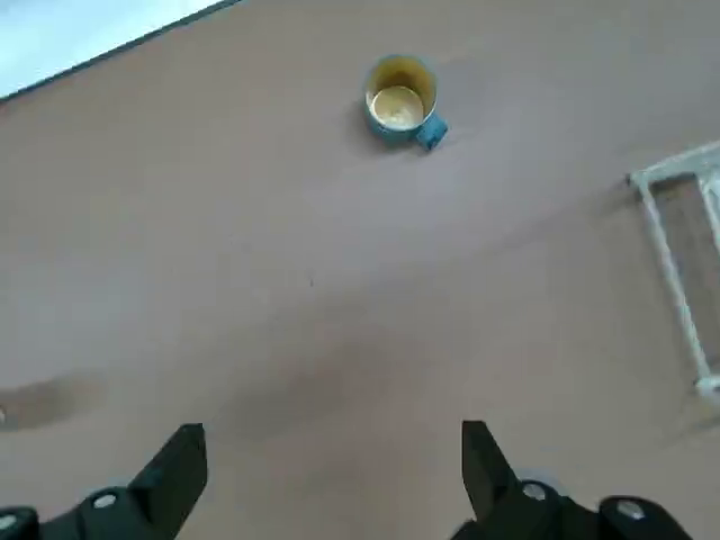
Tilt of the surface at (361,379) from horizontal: 0 degrees
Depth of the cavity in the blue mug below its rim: 8.3 cm
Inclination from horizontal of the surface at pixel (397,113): 1 degree
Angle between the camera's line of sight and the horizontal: 85 degrees
